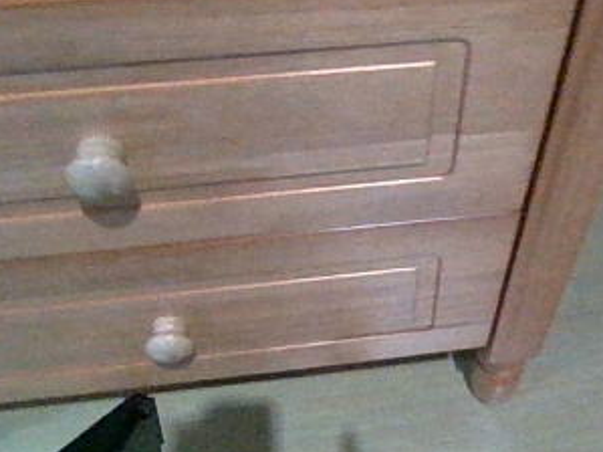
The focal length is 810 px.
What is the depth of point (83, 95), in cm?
28.9
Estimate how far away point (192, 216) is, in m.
0.354
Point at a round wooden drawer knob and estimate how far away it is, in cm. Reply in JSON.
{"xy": [99, 176], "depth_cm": 30.7}
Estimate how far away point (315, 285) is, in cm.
42.2
